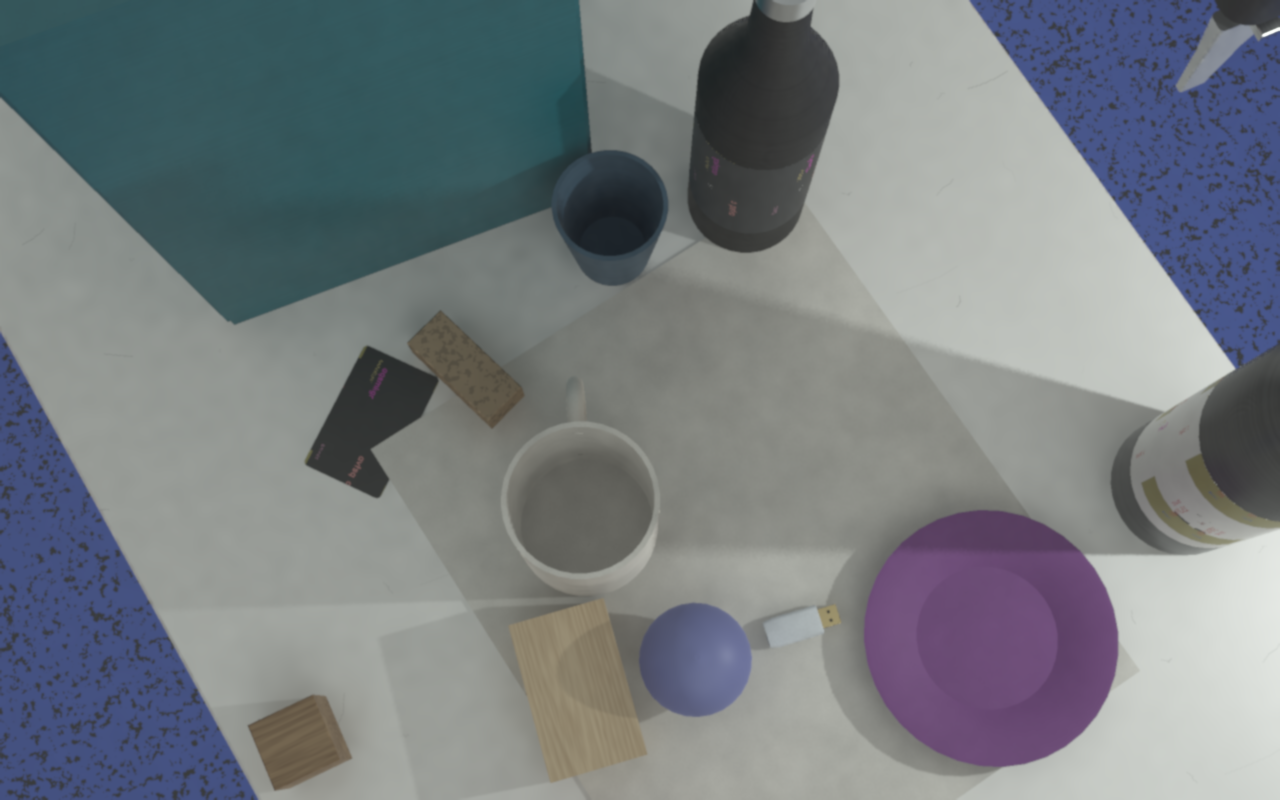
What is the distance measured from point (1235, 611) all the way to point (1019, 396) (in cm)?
18.6

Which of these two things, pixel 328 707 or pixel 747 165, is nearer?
pixel 747 165

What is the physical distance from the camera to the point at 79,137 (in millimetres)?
682

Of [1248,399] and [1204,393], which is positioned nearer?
[1248,399]

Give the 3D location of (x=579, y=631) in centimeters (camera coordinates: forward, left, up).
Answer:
(90.6, 3.6, -13.7)

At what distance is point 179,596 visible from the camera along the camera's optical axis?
94.6cm

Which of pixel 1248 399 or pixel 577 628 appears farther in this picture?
pixel 577 628

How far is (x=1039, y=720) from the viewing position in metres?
0.92

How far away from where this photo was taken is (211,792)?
165.8 cm

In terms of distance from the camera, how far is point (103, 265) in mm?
991

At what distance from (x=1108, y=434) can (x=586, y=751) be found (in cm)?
38.3

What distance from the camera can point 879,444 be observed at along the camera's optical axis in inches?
37.97

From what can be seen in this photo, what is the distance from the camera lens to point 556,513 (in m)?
0.95

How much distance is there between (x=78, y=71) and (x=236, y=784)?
118.6 cm

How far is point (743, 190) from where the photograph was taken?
879mm

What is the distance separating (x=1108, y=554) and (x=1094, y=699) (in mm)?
92

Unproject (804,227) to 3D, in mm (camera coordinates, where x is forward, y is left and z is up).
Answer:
(995, -107, 112)
